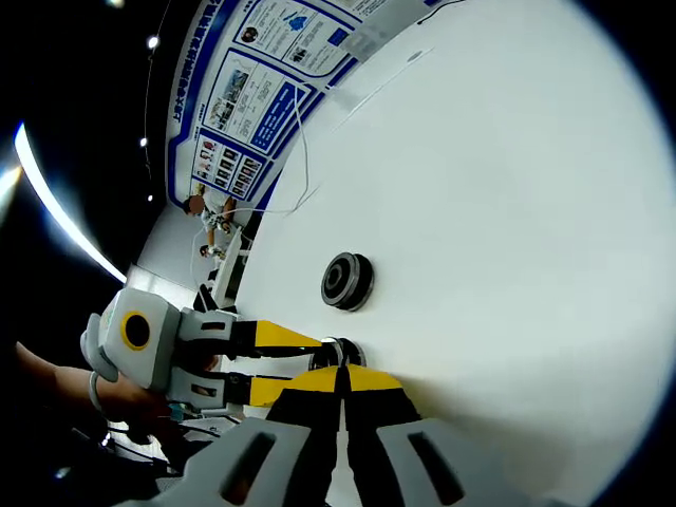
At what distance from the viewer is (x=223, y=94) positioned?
5.489 ft

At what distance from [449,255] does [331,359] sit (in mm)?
96

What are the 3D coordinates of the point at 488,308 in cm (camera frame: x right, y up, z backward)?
(6.7, -2.2, -8.5)

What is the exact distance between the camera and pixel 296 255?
315 millimetres

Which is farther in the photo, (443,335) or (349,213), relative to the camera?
(349,213)

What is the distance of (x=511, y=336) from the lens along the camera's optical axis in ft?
0.23

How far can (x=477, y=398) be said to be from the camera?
7.0 centimetres

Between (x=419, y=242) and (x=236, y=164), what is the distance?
325.3 cm

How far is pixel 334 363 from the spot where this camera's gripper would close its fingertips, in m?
0.01

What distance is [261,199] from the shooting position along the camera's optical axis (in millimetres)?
3313

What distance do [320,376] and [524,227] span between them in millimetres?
121

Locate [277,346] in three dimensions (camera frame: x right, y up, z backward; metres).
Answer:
(-0.043, -0.057, -0.136)

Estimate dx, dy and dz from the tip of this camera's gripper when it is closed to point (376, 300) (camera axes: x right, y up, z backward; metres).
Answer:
(0.020, 0.035, -0.025)

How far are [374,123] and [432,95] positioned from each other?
112 millimetres

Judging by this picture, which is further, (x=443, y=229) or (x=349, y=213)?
(x=349, y=213)

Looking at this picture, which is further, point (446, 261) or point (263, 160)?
point (263, 160)

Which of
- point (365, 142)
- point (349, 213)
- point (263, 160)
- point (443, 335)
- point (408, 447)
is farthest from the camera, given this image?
point (263, 160)

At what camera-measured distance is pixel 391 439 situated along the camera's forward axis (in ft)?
0.16

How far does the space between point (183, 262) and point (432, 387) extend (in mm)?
4531

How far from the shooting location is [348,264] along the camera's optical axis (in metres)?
0.16

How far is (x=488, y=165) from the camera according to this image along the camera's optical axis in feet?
0.35

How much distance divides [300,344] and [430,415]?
9.1 cm

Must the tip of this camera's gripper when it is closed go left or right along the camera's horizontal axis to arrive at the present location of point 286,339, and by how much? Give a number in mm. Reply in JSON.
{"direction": "left", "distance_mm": 41}

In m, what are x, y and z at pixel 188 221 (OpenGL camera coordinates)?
(-3.023, 0.789, -3.602)

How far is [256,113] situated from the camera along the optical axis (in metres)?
1.95

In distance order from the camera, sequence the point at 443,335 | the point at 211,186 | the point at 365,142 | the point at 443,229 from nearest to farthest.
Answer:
the point at 443,335 < the point at 443,229 < the point at 365,142 < the point at 211,186

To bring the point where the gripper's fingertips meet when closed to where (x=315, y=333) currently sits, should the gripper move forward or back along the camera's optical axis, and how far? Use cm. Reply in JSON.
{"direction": "forward", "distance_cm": 7.2}
